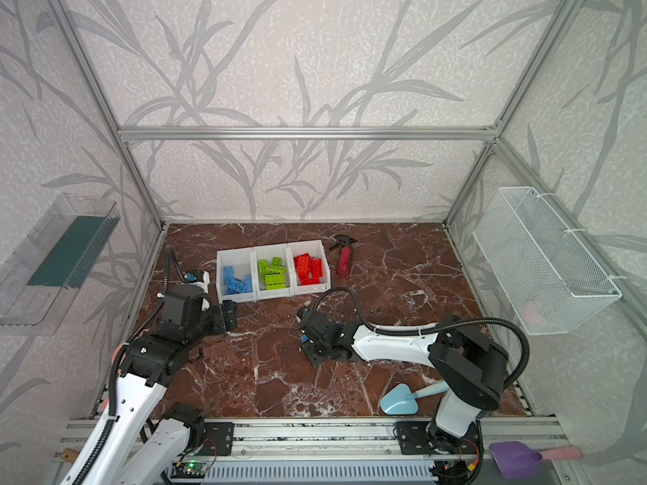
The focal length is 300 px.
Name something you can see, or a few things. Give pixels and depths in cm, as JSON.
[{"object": "aluminium front rail", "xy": [368, 447], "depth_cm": 74.3}, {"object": "red spray bottle", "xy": [345, 255], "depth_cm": 107.7}]
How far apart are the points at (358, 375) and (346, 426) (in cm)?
13.1
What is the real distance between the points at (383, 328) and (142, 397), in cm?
42.4
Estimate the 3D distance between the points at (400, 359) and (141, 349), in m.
0.45
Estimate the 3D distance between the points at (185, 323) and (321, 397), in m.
0.47
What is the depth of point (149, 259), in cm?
118.0
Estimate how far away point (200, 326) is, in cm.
59.7
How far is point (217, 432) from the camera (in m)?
0.77
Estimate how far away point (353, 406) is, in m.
0.80
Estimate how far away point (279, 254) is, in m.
1.06
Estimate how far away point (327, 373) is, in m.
0.86
